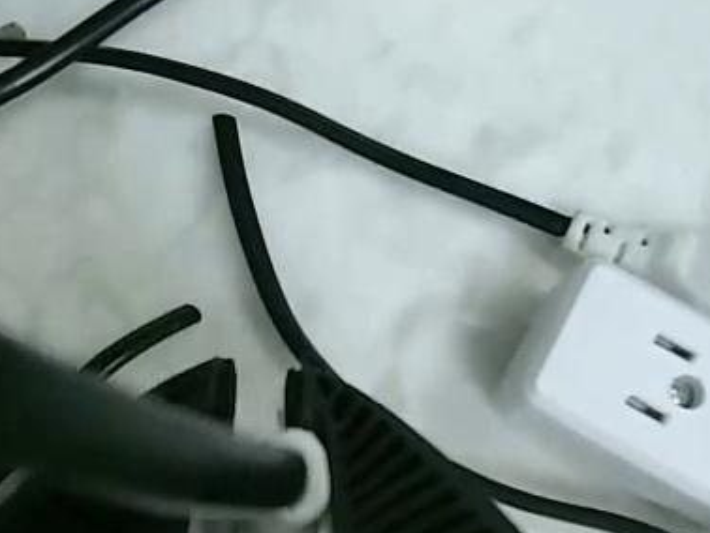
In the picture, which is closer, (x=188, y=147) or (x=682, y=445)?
(x=682, y=445)

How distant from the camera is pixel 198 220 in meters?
0.159

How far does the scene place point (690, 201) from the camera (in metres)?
0.168

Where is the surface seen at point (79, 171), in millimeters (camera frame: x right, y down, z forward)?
(-53, -18, 160)

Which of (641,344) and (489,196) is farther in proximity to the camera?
(489,196)

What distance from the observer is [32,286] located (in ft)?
0.501

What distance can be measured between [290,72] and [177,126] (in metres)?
0.025

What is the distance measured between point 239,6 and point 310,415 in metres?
0.093

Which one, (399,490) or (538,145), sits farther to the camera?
(538,145)

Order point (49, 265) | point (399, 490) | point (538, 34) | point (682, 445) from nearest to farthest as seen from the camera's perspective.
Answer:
point (399, 490) → point (682, 445) → point (49, 265) → point (538, 34)

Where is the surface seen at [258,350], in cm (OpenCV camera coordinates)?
(-1.8, 1.5, 15.3)

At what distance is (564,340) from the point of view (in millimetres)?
137

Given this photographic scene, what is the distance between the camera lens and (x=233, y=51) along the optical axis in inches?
6.72

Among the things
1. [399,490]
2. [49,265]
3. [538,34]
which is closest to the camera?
[399,490]

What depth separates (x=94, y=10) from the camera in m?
0.171

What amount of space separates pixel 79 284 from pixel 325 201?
1.92 inches

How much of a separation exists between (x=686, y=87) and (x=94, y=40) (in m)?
0.118

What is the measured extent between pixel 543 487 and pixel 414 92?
0.260 ft

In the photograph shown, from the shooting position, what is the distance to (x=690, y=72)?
0.581 ft

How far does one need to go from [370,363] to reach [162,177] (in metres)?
0.053

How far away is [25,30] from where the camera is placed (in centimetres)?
16.8

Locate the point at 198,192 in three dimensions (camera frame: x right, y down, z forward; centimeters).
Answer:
(-3.0, -1.4, 16.1)

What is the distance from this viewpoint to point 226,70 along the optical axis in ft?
0.555
